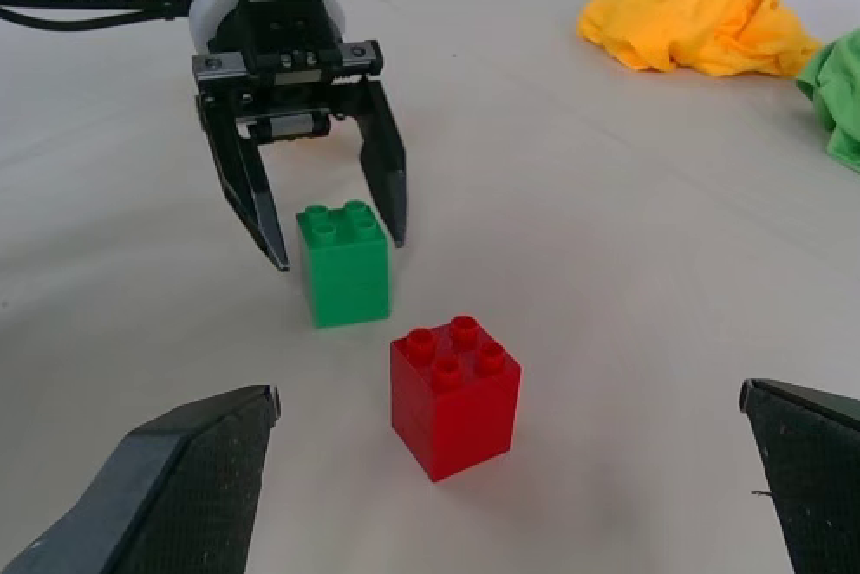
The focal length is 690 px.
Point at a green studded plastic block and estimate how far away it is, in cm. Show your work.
Pixel: (344, 245)
Opposite edges: (341, 208), (350, 323)
Apparent span = sqrt((350 - 341)^2 + (323 - 208)^2) = 115 px
Actual span: about 4.7 cm
Distance = focal length * actual span / apparent span = 690 * 4.7 / 115 = 28.2 cm
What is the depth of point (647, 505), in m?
0.223
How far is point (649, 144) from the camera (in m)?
0.477
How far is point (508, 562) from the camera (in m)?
0.203
